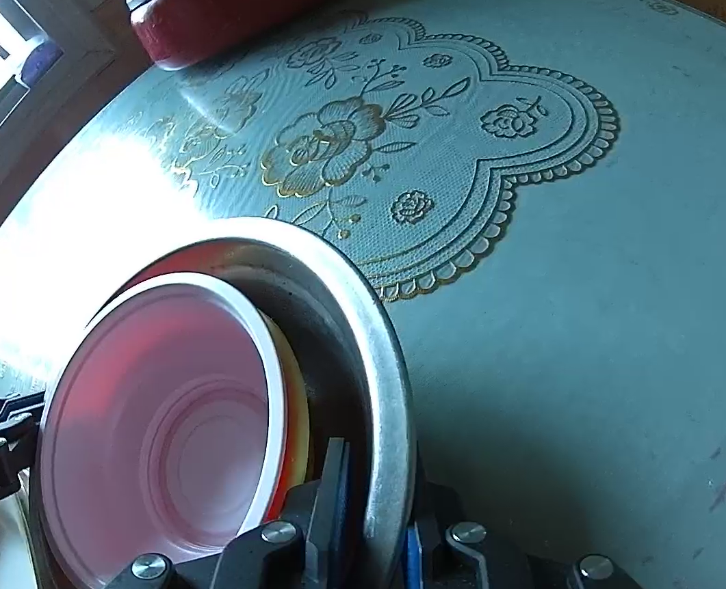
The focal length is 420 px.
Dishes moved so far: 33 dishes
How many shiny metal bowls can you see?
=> Just one
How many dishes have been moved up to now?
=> 33 dishes
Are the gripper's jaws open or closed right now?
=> They are parted, with a rim between them.
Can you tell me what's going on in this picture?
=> A black gripper is at a metal bowl with a smaller pale-lined bowl inside it, on a teal table decorated with a flowery, lace-like pattern.
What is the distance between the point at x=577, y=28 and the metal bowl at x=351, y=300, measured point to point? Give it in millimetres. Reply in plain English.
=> The distance is about 288 millimetres.
